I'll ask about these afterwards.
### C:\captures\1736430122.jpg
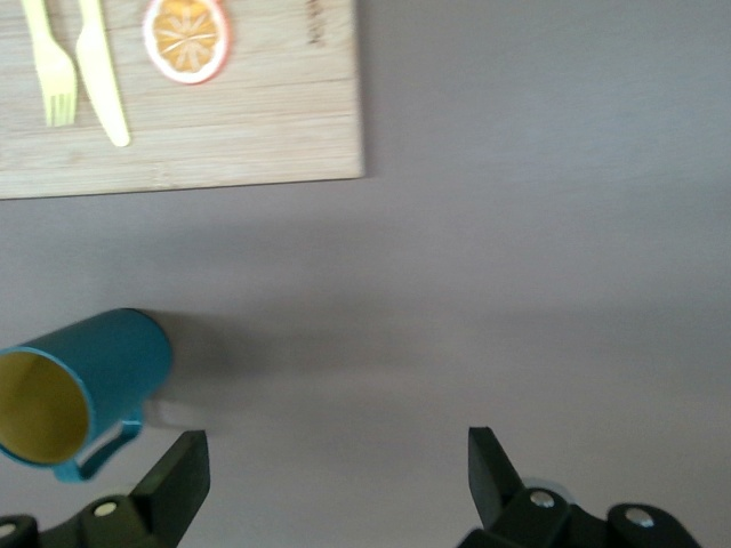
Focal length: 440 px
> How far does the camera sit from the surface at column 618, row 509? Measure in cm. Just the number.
9.9
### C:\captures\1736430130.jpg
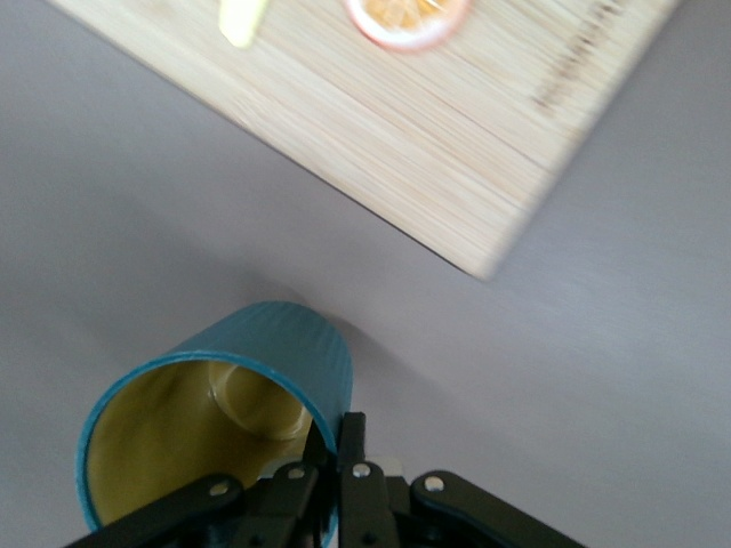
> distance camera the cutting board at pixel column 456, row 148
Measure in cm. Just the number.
22.0
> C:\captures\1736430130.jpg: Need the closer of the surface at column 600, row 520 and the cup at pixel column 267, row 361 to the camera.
cup at pixel column 267, row 361
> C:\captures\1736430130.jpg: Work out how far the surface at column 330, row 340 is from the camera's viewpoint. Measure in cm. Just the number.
21.4
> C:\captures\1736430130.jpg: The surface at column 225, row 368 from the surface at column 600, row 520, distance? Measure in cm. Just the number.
23.3
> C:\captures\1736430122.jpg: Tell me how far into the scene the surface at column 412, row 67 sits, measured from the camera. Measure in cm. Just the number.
29.7
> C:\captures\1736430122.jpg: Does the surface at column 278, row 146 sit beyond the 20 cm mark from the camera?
Yes
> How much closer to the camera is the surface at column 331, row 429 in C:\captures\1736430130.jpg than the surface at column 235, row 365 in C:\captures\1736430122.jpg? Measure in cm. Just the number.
21.5
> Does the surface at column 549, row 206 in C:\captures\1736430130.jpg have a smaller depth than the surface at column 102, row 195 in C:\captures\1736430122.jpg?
Yes
